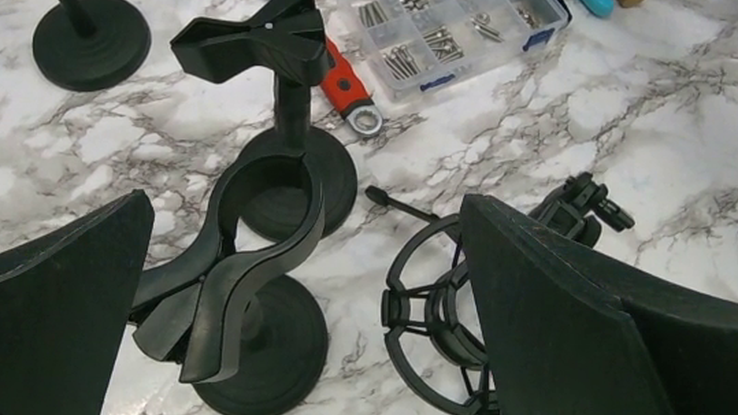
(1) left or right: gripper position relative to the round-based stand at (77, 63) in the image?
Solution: right
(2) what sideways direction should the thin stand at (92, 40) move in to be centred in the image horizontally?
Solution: right
